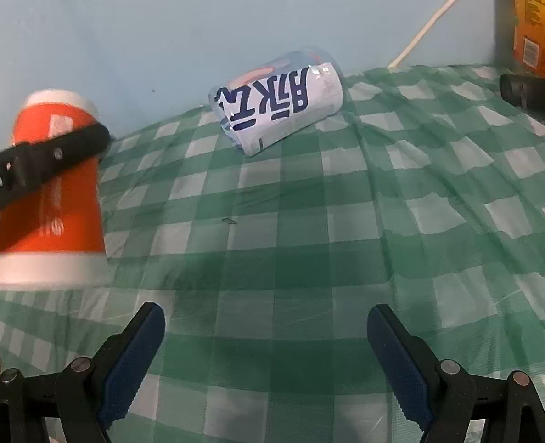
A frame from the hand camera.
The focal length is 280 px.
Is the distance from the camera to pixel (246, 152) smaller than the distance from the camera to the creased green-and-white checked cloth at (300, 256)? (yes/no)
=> No
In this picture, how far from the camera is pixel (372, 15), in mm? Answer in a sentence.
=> The depth of pixel (372, 15) is 246 mm.
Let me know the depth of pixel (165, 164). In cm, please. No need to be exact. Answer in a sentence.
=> The estimated depth of pixel (165, 164) from the camera is 29 cm.
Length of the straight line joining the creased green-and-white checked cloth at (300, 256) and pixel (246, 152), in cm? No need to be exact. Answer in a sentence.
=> Measured in 3D, the distance from the creased green-and-white checked cloth at (300, 256) to pixel (246, 152) is 10 cm.
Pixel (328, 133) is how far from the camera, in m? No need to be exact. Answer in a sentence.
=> From the viewpoint of this photo, pixel (328, 133) is 0.24 m away.
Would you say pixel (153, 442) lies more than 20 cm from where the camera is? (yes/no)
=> No
